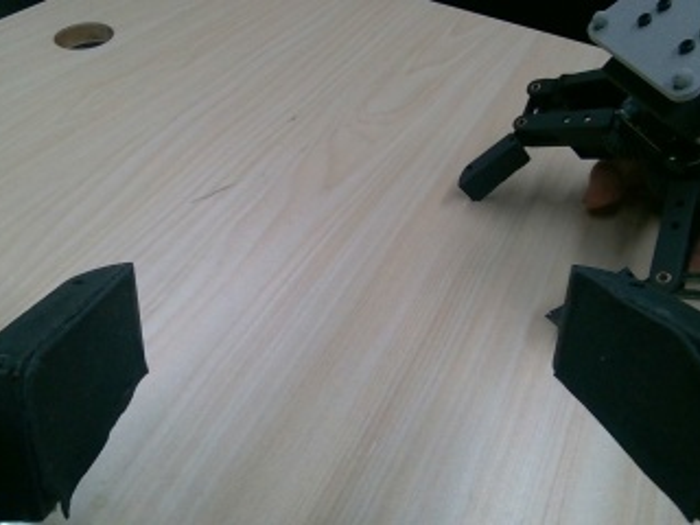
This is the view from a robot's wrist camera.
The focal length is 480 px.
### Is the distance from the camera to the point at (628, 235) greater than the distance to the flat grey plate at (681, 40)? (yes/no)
Yes

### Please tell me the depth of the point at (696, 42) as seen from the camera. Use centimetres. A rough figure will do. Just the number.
18

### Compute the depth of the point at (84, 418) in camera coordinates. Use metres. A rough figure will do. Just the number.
0.07

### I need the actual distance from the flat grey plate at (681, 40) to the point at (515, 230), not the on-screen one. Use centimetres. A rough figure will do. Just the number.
12

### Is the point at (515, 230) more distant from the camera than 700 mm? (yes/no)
No

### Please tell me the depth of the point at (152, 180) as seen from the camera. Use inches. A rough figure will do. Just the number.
11

